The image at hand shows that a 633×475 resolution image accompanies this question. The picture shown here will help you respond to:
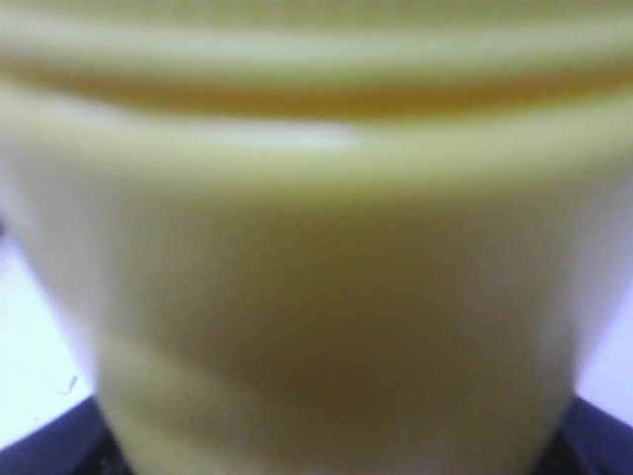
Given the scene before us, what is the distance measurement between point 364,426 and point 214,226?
0.568 feet

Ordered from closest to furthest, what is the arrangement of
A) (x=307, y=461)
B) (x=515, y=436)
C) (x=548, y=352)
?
1. (x=515, y=436)
2. (x=307, y=461)
3. (x=548, y=352)

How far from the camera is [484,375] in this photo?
14.4cm

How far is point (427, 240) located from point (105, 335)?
5.85 inches

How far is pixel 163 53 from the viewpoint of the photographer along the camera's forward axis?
1.055 ft

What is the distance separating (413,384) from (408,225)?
0.146 metres

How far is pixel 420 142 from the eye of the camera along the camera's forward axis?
279 millimetres

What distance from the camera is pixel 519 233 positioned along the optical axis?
265mm

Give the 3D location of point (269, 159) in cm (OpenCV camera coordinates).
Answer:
(-2.4, -3.6, 26.8)

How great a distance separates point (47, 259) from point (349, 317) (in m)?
0.240

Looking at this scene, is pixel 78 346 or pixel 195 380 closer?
pixel 195 380

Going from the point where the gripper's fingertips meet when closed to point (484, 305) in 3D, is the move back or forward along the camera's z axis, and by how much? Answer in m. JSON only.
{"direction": "forward", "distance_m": 0.091}

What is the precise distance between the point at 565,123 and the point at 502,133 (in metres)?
0.050

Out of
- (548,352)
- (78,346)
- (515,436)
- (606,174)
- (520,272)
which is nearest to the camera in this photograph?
(515,436)

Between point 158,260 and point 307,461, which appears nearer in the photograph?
point 307,461

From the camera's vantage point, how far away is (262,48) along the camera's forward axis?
31.5 cm

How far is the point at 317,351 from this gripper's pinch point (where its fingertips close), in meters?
0.018

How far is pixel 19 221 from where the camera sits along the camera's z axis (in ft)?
0.727

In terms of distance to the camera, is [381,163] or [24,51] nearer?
[381,163]

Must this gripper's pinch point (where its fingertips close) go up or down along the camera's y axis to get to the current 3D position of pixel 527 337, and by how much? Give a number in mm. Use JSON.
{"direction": "down", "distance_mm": 21}

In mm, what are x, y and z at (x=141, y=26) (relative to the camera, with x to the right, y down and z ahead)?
(-116, -134, 331)

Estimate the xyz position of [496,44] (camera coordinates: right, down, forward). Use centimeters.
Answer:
(11.7, -11.6, 31.5)

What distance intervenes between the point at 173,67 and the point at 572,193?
0.259 metres

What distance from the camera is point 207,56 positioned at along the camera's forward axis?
31.7cm

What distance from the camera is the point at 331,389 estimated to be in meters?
0.089

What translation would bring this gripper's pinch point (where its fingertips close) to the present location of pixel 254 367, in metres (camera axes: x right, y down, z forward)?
(-0.017, 0.002, 0.001)

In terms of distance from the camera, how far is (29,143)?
0.296m
